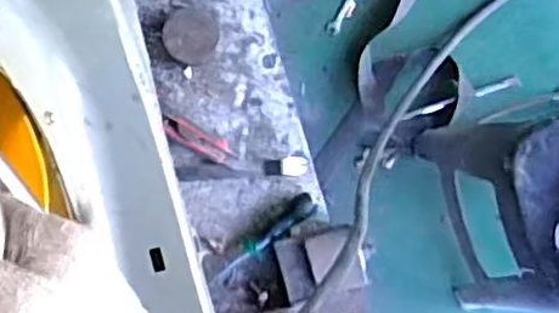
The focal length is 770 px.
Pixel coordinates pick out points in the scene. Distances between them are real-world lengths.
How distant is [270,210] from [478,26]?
2.560ft

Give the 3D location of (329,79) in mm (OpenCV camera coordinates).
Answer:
(106, -164, 1639)

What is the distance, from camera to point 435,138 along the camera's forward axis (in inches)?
63.06

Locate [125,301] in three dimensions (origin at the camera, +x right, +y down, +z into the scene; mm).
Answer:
(-67, 63, 338)

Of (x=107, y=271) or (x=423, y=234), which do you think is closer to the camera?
(x=107, y=271)

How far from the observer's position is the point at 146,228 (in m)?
0.64

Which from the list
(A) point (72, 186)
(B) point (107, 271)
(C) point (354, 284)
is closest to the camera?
(B) point (107, 271)

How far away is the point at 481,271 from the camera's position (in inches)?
55.47

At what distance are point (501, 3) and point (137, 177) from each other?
3.902ft

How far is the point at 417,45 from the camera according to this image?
1.62m

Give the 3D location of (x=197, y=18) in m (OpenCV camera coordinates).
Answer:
(-0.119, -0.199, 1.106)

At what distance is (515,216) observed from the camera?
46.36 inches

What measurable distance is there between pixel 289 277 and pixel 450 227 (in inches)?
24.40

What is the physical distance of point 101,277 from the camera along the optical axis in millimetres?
332

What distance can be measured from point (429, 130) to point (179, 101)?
66.9cm

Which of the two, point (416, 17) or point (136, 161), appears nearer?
point (136, 161)

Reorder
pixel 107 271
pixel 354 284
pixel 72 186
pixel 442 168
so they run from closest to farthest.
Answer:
pixel 107 271 < pixel 72 186 < pixel 354 284 < pixel 442 168

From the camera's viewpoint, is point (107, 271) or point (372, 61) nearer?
point (107, 271)

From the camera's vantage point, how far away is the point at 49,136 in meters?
0.59

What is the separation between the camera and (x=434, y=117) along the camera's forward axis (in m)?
1.61

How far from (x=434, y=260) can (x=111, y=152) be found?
109.3cm

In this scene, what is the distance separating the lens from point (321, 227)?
1.06 m

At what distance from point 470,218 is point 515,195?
23.8 cm
